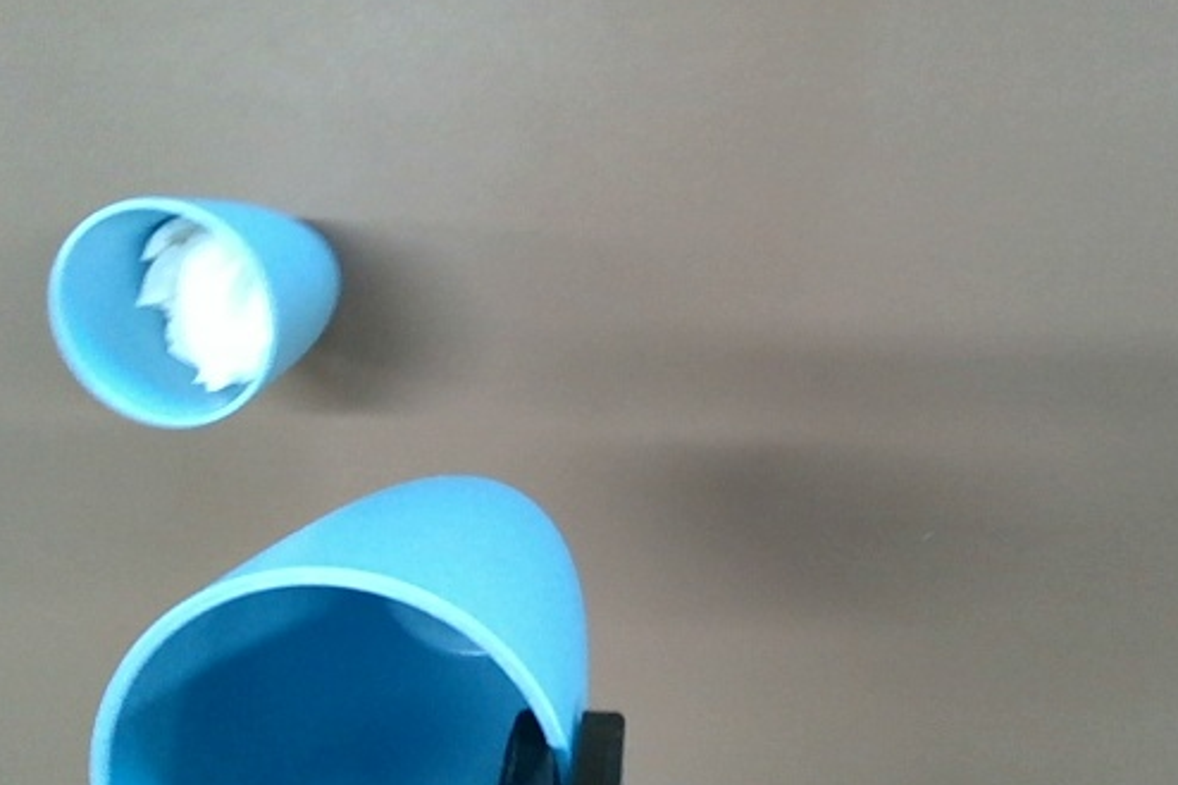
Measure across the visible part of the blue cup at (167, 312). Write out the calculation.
Real size ~ 10.4 cm
Endpoints: (48, 312), (332, 312)
Apparent size = 332 - 48 = 284 px
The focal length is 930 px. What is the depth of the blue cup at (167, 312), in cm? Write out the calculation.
Depth = focal length * real size / apparent size = 930 * 10.4 / 284 = 34.1 cm
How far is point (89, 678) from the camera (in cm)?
48.0
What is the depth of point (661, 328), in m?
0.418
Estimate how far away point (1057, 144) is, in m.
0.390
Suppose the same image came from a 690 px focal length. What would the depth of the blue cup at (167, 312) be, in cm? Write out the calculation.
Depth = focal length * real size / apparent size = 690 * 10.4 / 284 = 25.3 cm
